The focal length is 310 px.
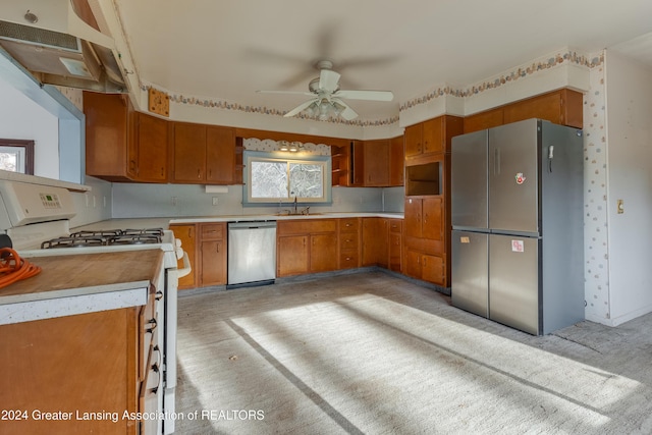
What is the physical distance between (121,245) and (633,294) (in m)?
4.13

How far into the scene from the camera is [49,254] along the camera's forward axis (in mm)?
1234

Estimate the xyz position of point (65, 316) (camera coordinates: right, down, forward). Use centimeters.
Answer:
(-56, 21, 68)

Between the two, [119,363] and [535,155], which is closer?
[119,363]

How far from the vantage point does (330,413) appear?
1.64m

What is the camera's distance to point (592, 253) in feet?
9.35

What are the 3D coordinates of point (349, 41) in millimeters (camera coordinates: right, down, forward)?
(201, -1480, 2629)

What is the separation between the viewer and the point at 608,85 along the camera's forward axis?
277cm

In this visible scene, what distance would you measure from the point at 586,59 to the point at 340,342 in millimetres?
3324

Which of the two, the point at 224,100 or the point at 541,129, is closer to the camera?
the point at 541,129

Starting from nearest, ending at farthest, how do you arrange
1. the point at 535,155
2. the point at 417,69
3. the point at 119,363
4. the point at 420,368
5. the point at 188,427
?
the point at 119,363 → the point at 188,427 → the point at 420,368 → the point at 535,155 → the point at 417,69

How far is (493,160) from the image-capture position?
282 cm

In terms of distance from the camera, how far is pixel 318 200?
5180 millimetres

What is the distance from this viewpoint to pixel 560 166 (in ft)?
8.70

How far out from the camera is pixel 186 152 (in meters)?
3.97

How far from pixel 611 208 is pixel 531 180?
2.92 feet

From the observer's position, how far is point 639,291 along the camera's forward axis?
9.76 feet

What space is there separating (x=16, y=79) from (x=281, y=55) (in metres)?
1.91

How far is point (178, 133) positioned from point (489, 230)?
12.1 ft

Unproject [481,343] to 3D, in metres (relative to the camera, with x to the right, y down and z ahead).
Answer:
(1.19, 0.97, 2.41)

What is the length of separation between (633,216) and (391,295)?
7.92 ft

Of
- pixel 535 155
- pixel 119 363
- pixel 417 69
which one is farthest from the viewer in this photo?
pixel 417 69

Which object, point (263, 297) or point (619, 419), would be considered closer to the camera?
point (619, 419)
